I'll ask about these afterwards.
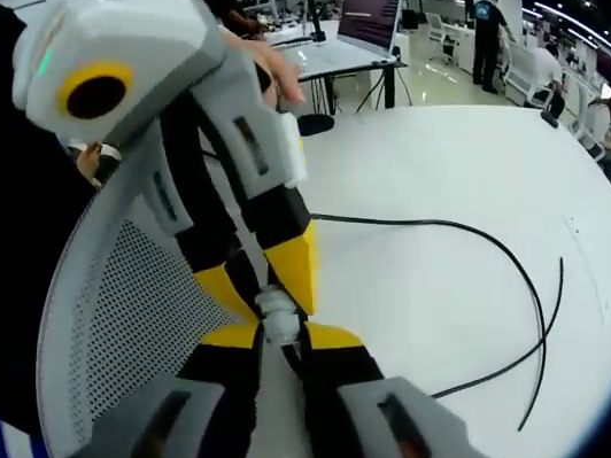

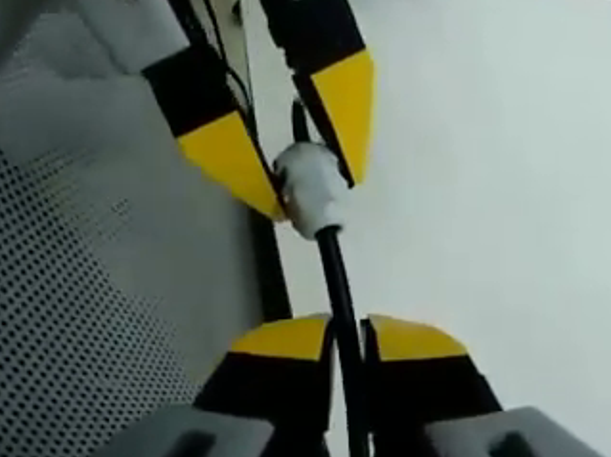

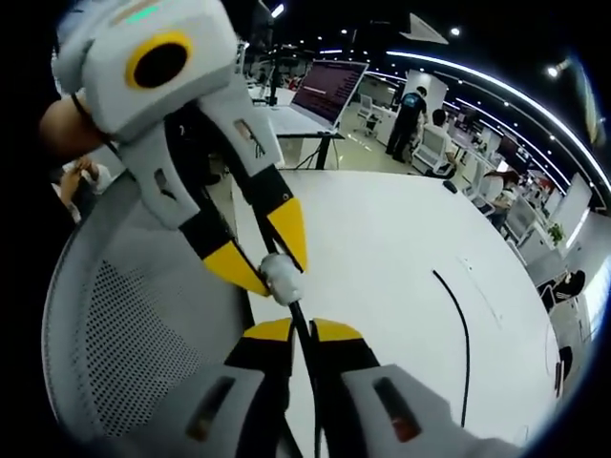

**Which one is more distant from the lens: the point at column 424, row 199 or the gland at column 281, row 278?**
the point at column 424, row 199

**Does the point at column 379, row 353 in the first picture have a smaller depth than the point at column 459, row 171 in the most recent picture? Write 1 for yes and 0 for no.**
1

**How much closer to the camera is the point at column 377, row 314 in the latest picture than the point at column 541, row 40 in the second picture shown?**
16 cm

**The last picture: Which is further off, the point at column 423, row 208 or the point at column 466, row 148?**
the point at column 466, row 148

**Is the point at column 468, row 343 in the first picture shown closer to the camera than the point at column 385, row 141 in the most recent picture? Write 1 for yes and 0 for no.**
1

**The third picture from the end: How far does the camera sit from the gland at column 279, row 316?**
roughly 11 cm

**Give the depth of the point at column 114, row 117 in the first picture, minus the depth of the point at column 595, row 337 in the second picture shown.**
-22 cm

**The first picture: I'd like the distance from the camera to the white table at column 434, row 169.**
roughly 41 cm

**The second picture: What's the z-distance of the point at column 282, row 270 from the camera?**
roughly 30 cm

